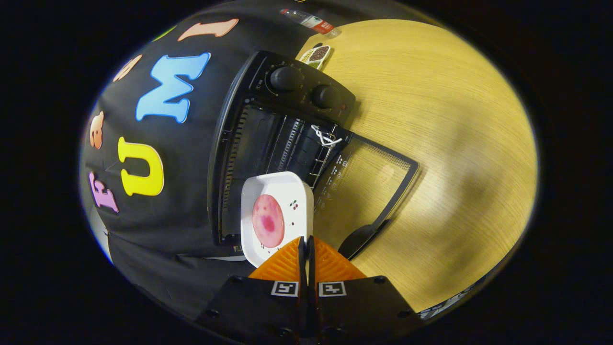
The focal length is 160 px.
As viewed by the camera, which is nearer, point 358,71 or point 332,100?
point 332,100

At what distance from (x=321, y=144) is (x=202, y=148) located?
0.56 metres

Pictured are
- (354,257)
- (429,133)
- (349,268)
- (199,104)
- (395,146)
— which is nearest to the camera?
(349,268)

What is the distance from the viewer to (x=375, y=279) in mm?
63

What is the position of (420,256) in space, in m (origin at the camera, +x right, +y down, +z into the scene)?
(0.149, 0.121, 0.148)

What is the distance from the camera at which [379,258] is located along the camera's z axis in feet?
0.63

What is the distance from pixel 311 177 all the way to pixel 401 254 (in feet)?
0.65

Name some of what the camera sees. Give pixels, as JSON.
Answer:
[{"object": "white plate", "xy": [297, 191]}, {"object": "toaster oven", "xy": [287, 120]}]

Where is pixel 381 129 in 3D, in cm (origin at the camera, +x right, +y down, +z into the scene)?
(10.5, -8.3, 20.5)

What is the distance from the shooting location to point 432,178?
0.15m

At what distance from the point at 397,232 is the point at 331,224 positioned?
0.11m

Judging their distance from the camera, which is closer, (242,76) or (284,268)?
(284,268)

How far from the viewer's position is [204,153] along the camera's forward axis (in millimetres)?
547

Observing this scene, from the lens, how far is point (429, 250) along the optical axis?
140mm

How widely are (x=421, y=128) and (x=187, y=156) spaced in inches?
29.83

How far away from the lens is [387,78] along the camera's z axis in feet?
0.61

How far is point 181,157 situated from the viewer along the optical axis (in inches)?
19.55

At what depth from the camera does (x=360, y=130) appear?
0.769ft
